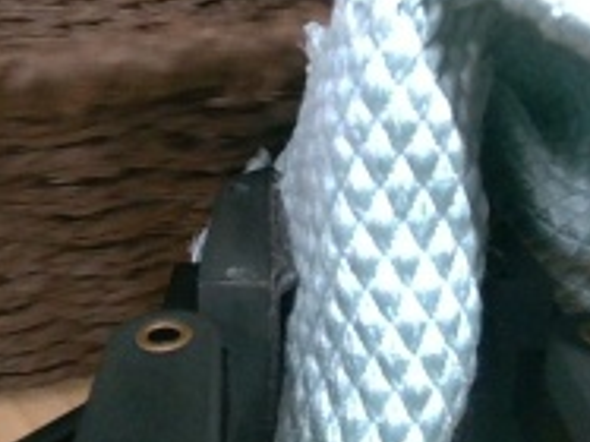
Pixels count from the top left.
[INFO] distance from the spot at (209, 288) to the pale cloth near (405, 282) (cm): 2.1
[INFO] dist the spot at (436, 80) to the spot at (531, 187) (cm): 2.3
[INFO] the pale cloth near (405, 282) z distance from camera (cm): 6.9
[INFO] 3D distance between the spot at (560, 269) and the spot at (572, 405) (cm): 2.4
[INFO] the spot at (209, 288) depth value (cm): 7.6
